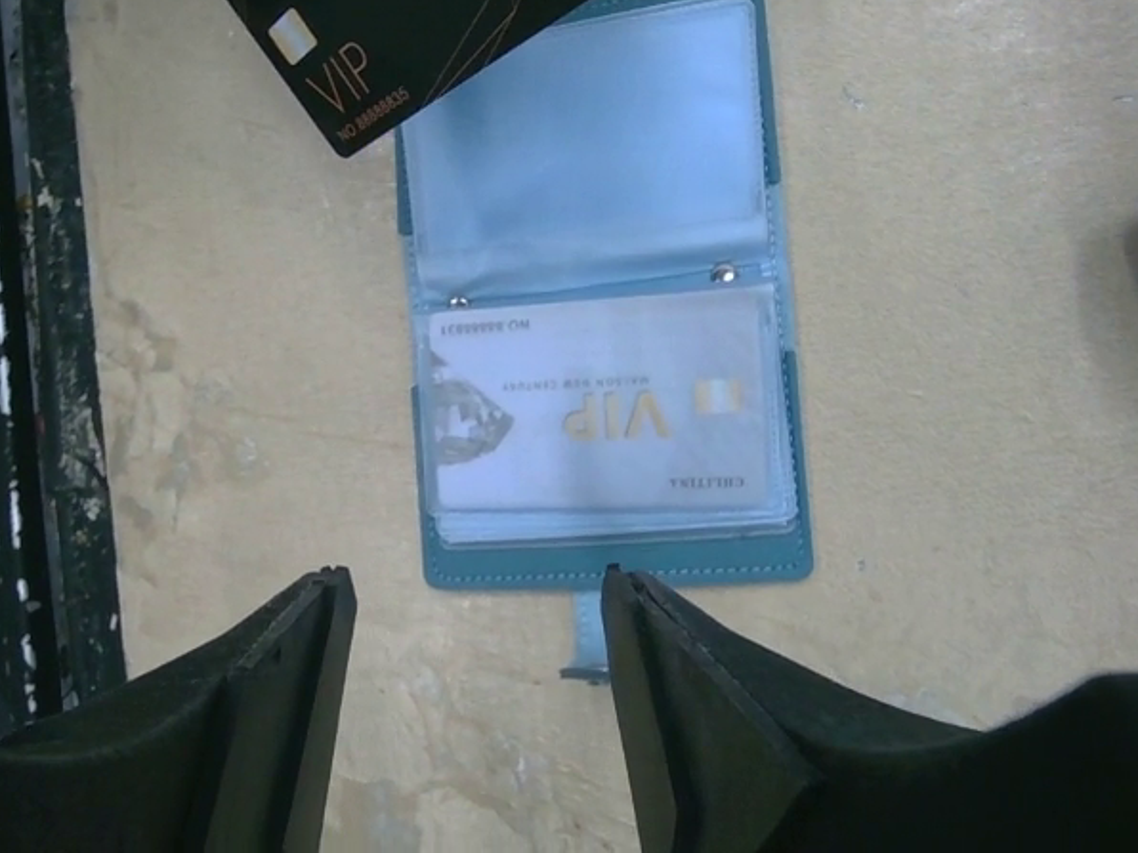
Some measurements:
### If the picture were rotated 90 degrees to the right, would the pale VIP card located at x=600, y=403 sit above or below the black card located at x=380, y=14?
below

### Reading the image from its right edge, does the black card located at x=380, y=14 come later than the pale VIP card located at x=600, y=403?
yes

